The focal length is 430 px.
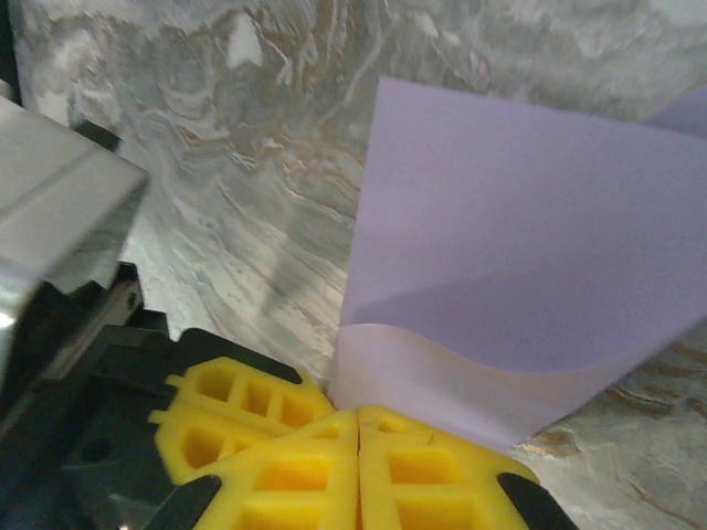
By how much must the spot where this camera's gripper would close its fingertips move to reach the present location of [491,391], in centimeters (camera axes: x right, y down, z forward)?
(3.0, -0.6, 0.6)

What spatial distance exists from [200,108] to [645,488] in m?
0.185

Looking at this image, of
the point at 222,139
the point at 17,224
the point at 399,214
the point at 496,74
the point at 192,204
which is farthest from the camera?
the point at 192,204

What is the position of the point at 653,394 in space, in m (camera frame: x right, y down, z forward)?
(0.055, 0.024, 0.078)

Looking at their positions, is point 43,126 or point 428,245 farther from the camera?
point 428,245

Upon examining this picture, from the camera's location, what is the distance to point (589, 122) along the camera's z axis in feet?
0.260

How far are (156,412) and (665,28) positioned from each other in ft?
0.429

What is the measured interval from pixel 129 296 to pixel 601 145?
0.143m

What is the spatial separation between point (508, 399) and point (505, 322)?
0.018 meters

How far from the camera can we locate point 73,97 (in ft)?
0.950

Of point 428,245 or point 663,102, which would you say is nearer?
point 663,102

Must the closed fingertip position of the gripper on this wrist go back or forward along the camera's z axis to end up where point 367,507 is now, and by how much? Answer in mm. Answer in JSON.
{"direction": "back", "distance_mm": 36}

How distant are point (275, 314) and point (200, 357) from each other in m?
0.038

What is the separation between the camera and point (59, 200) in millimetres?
67

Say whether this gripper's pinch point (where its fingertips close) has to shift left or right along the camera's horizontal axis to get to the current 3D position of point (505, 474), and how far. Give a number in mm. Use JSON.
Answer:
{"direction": "right", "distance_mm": 21}

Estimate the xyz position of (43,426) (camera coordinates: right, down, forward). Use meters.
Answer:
(-0.068, 0.035, 0.093)

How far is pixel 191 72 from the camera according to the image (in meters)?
0.176

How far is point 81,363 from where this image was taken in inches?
4.26

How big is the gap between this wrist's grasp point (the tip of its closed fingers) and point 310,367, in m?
0.057

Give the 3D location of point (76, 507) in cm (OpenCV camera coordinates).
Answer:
(-6.5, 5.6, 9.9)

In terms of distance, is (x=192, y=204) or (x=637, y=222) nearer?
(x=637, y=222)

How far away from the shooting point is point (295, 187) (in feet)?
0.461

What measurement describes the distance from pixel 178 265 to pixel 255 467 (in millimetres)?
163

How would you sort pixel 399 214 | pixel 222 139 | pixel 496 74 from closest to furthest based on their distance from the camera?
pixel 496 74, pixel 399 214, pixel 222 139

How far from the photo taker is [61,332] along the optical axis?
0.112 m

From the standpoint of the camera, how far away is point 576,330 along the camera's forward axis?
8.5 centimetres

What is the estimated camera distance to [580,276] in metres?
0.083
